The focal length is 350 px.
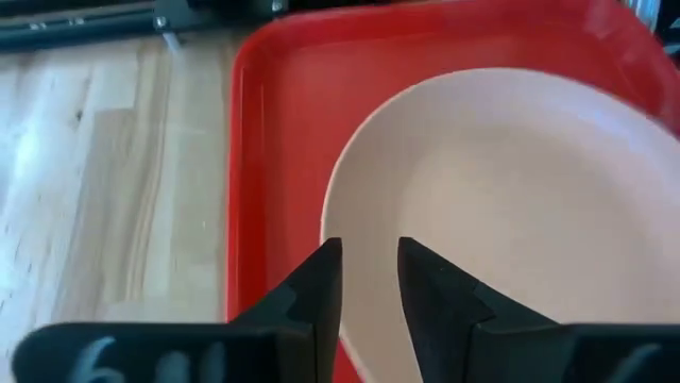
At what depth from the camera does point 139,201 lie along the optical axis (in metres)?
0.27

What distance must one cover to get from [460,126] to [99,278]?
29.0cm

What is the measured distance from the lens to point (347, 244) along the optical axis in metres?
0.21

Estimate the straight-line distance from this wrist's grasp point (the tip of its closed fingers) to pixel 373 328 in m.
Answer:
0.10

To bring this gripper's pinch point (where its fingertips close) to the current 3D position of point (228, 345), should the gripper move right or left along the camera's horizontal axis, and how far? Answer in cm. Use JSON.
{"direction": "left", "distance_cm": 2.2}

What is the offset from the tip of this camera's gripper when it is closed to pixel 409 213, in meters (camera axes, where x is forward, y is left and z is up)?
(0.136, -0.038, 0.006)

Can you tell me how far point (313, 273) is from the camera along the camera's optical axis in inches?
3.06

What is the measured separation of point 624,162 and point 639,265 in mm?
72

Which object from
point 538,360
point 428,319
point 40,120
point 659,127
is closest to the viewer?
point 538,360

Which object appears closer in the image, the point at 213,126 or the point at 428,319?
the point at 428,319

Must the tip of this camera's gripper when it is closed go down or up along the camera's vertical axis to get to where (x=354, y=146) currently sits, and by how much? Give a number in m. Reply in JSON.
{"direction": "up", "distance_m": 0.052}

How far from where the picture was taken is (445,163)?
263mm

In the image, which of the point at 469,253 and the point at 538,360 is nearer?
the point at 538,360

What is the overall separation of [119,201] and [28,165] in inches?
3.76

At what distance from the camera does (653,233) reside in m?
0.23

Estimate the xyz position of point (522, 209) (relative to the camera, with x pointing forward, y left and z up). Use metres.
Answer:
(0.245, -0.129, -0.010)

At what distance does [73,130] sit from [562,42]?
44.9cm

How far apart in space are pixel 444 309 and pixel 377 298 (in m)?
0.15

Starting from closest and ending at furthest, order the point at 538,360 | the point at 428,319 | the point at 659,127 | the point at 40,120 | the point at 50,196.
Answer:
1. the point at 538,360
2. the point at 428,319
3. the point at 659,127
4. the point at 50,196
5. the point at 40,120

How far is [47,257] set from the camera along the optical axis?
249 mm

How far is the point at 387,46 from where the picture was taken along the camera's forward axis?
0.32 meters

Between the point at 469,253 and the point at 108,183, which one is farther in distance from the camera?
the point at 108,183

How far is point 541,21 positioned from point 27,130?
482 millimetres

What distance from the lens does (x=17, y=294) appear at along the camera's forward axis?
0.24 m

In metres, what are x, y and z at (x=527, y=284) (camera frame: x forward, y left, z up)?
(0.223, -0.121, -0.058)

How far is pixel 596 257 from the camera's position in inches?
8.94

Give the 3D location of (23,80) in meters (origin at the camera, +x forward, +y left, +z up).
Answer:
(0.327, 0.306, 0.110)
